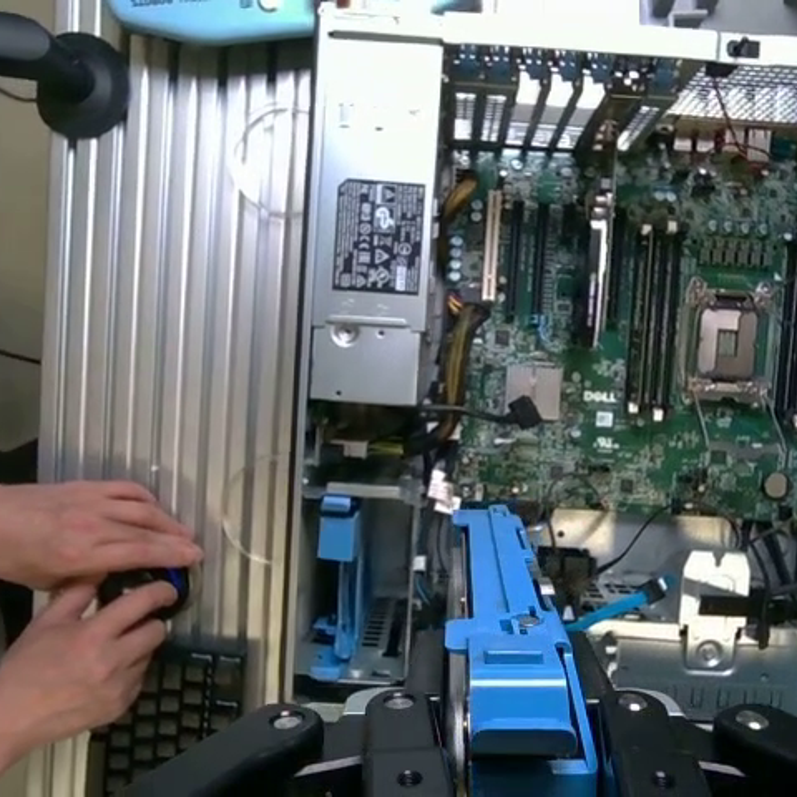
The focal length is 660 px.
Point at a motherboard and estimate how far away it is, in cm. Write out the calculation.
Position in the image: (661, 286)
Endpoints: (632, 509), (648, 146)
Size in the image = √((648 - 632)² + (509 - 146)²) = 363 px
True size ≈ 29.6 cm
Distance from the camera = focal length × true size / size in the image = 660 × 29.6 / 363 = 53.8 cm
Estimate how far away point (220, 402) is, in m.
0.558
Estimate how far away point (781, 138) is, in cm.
51.0
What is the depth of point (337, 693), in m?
0.404
